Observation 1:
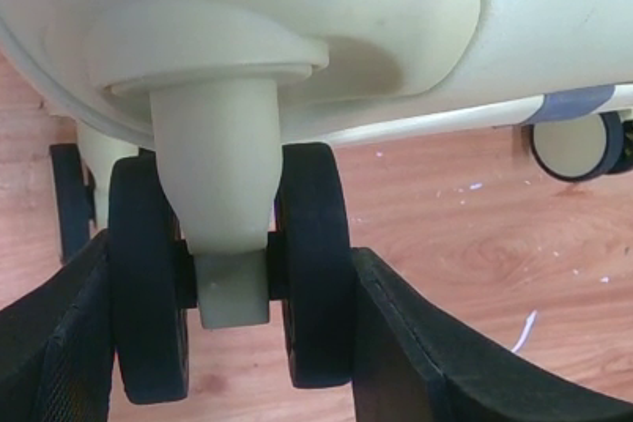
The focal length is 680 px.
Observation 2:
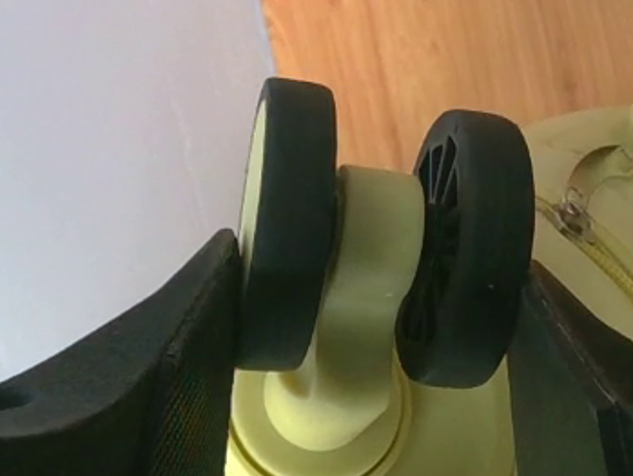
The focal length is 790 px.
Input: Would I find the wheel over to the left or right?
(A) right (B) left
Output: (A)
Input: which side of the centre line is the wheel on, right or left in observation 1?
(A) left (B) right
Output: (A)
